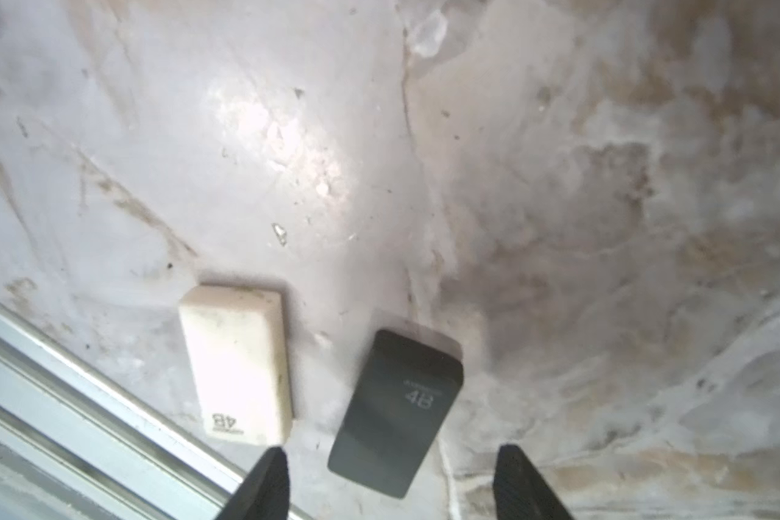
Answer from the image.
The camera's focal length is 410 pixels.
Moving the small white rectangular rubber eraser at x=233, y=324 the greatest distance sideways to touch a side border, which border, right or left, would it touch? right
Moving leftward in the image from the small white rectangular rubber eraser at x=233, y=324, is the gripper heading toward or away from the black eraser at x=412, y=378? away from
